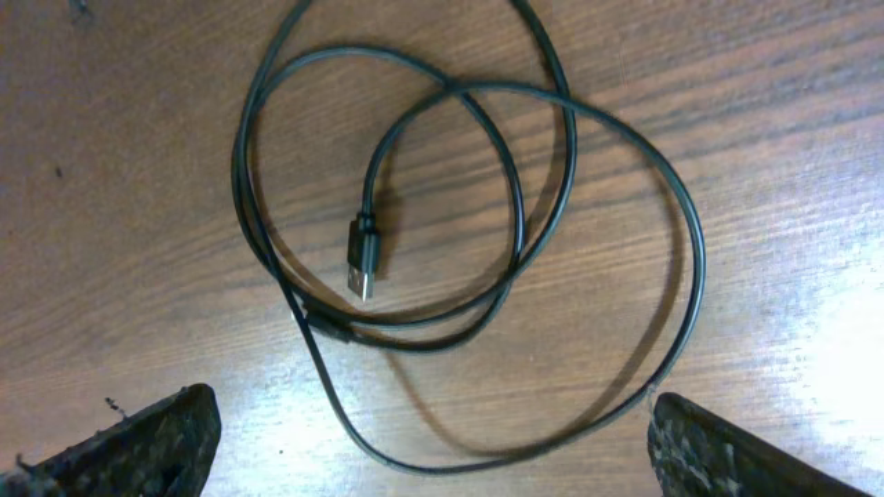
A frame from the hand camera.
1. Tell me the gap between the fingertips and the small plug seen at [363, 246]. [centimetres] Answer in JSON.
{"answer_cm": 8.8}
